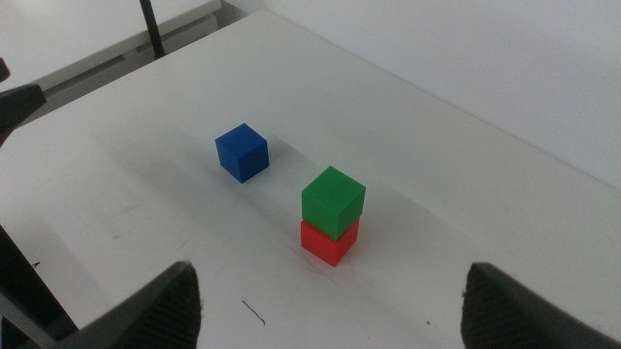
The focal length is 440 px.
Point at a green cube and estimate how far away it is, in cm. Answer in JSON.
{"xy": [333, 195], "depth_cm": 46.3}
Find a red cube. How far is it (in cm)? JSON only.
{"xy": [328, 248], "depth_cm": 49.8}
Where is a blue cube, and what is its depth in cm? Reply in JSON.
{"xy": [240, 144], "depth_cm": 58.2}
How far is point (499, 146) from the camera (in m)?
0.649
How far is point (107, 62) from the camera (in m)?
0.838
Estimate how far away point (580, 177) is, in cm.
61.6
